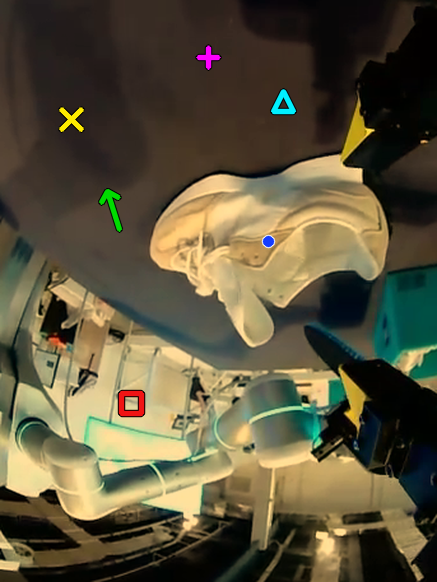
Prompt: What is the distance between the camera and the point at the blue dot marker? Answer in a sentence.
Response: That's 8.9 inches.

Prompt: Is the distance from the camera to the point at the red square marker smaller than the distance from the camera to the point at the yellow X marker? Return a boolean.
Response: false

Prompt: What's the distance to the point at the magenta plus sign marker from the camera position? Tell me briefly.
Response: Estimated at 6.4 inches.

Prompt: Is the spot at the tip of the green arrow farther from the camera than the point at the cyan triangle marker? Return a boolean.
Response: true

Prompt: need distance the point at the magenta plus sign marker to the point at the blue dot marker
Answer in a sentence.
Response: They're about 6.8 inches apart.

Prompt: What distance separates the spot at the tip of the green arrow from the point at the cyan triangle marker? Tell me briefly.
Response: Around 9.7 inches, point to point.

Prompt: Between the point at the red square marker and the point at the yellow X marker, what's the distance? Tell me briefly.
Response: Somewhere around 139.1 inches.

